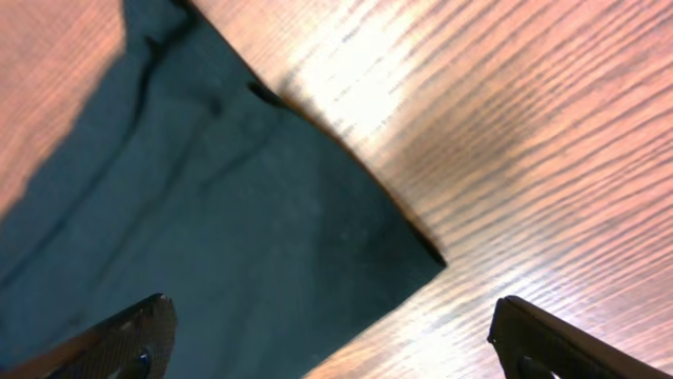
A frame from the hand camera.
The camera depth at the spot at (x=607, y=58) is 17.9 centimeters.
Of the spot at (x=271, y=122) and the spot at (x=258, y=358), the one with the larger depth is the spot at (x=258, y=358).
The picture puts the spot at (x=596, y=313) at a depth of 21.0 centimeters.
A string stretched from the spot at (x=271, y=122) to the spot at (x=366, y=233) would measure 9.5 centimeters.
